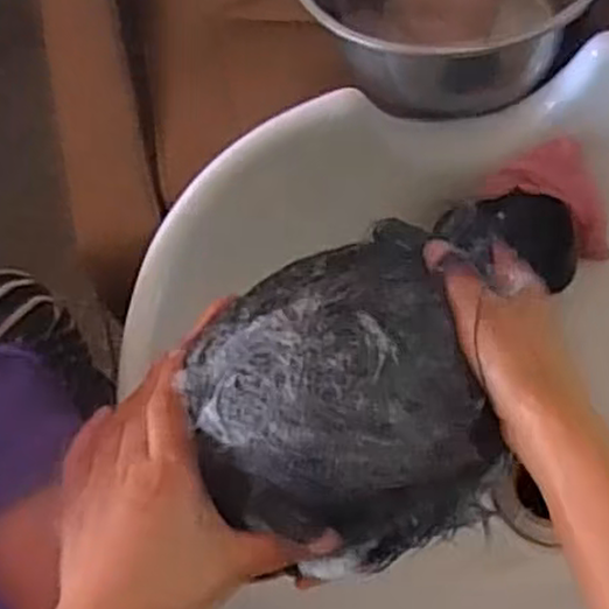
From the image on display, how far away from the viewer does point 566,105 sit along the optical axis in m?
0.647

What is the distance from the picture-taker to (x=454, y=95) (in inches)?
26.85

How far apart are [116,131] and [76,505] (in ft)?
1.380

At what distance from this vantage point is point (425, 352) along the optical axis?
1.299 ft

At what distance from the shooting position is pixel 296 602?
1.930ft

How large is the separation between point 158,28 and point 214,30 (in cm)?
5.9

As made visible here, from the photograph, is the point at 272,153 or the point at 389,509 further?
the point at 272,153

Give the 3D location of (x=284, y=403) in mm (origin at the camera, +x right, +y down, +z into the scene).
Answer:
(-9, 45, 386)

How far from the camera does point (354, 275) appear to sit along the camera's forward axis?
412mm

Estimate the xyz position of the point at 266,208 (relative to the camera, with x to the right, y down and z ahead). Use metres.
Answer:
(-0.025, -0.066, 0.577)

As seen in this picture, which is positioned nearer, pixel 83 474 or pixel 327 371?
pixel 327 371

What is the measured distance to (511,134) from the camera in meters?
0.672

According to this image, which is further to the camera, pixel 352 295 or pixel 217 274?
pixel 217 274

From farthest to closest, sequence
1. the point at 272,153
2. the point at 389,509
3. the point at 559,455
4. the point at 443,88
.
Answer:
1. the point at 443,88
2. the point at 272,153
3. the point at 389,509
4. the point at 559,455

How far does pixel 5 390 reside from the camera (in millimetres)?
455

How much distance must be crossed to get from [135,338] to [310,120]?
0.190 m

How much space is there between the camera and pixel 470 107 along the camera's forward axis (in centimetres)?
68.2

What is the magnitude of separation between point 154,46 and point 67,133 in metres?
0.151

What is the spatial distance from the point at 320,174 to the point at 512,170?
19.9 centimetres

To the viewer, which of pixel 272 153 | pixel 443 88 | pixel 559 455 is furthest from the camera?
pixel 443 88

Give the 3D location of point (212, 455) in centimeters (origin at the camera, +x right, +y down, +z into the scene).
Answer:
(-4.3, 7.1, 40.7)

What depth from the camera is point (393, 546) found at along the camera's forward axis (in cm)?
42.9

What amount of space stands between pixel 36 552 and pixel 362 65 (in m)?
0.450
